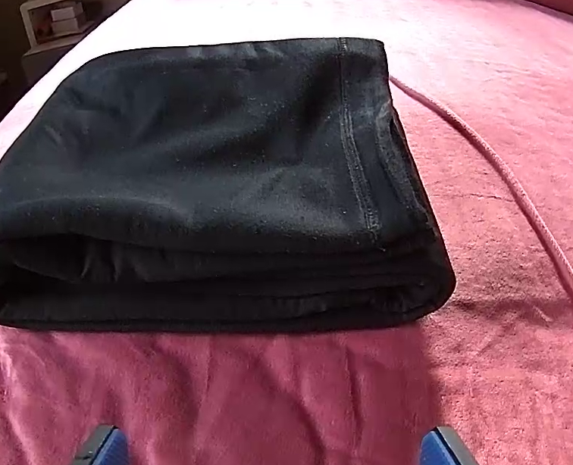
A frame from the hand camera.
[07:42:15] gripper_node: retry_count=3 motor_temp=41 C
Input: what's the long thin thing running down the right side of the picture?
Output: it's a pink cord or a raised piping-like strip.
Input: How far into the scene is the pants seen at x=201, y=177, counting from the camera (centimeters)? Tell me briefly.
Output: I'd say 26.2cm.
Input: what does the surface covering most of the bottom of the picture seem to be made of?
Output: it looks like a soft, velvety or plush fabric.
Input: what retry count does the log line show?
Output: the log line shows a retry count of 3.
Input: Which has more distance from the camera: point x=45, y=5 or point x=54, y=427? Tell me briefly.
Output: That's point x=45, y=5.
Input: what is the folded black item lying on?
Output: it's lying on a pink fabric cover.
